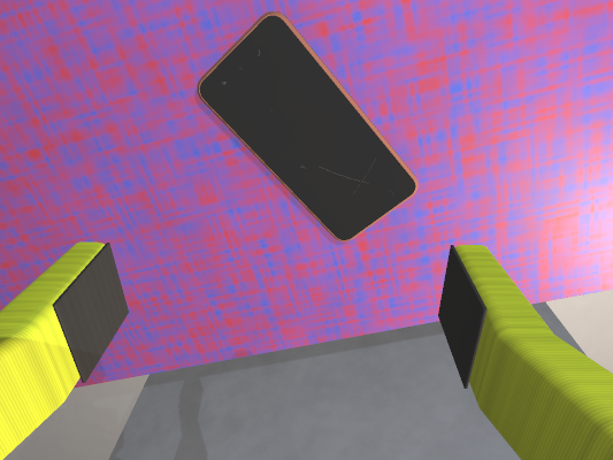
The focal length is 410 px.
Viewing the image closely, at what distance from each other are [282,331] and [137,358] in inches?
5.01

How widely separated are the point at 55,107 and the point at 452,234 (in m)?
0.271

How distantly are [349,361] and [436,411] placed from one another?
0.599 ft

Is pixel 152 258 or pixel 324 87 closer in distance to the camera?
pixel 324 87

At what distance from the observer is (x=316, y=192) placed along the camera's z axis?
0.265 m

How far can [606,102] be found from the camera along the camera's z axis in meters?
0.239

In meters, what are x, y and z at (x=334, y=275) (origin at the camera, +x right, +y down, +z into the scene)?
(0.021, 0.034, 0.305)

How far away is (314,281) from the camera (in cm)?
30.8

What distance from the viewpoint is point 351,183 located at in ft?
0.857

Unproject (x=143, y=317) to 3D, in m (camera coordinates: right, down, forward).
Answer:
(-0.130, 0.070, 0.331)

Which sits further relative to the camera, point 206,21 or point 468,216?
point 468,216

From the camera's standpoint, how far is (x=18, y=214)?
29.0 centimetres

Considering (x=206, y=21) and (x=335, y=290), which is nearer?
(x=206, y=21)

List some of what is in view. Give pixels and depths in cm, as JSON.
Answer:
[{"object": "phone", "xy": [306, 128], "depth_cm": 24.5}]

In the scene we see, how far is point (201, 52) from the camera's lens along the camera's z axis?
23.5 cm

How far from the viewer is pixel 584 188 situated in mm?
265

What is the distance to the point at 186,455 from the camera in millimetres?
691

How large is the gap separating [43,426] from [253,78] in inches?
69.27
